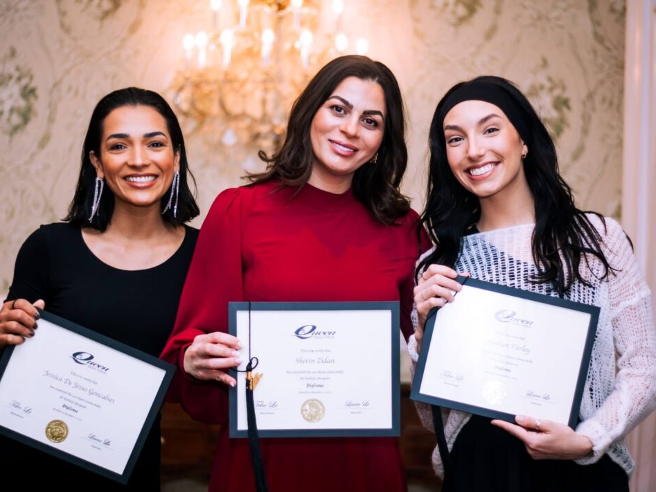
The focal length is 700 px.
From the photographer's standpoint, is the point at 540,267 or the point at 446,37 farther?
the point at 446,37

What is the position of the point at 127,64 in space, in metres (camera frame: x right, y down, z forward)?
(-1.06, -0.96, 3.65)

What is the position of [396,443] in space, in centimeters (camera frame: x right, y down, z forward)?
(20, 56, 200)

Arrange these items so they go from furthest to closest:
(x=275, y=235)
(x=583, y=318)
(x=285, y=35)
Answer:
(x=285, y=35)
(x=275, y=235)
(x=583, y=318)

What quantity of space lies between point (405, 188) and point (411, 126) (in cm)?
32

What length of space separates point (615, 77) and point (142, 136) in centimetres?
249

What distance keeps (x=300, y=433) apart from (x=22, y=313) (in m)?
0.80

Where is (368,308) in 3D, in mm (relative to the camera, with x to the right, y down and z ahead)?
(100, 154, 1735)

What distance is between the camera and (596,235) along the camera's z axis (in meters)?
1.81

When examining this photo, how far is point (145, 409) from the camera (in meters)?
1.83

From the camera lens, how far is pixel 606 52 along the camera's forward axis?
350 centimetres

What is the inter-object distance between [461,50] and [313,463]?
2.41 metres

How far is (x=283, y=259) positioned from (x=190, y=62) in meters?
1.93

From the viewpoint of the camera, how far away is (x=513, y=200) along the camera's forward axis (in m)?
1.94

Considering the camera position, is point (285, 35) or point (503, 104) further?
point (285, 35)

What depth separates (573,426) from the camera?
166 cm

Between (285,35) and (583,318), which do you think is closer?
(583,318)

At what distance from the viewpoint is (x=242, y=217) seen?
202 centimetres

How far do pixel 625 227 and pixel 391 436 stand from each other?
1.75 meters

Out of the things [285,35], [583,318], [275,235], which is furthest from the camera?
[285,35]

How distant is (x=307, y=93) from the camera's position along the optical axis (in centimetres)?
212

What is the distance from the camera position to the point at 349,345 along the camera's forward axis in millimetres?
1737

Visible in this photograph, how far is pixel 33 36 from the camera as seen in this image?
371cm
